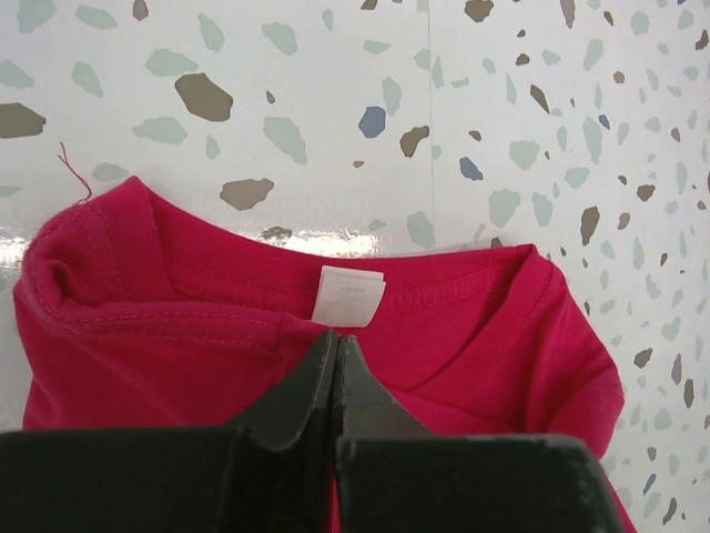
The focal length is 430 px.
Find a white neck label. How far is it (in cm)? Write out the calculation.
Pixel: (347, 295)
Opposite edges: (318, 295), (379, 302)
Span in the image = √((379 − 318)² + (302 − 295)²) = 61 px
True span ≈ 2.5 cm
Distance = focal length × true span / span in the image = 430 × 2.5 / 61 = 17.6 cm
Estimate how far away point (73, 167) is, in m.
0.145
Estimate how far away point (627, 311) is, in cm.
27.1
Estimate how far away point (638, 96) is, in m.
0.272
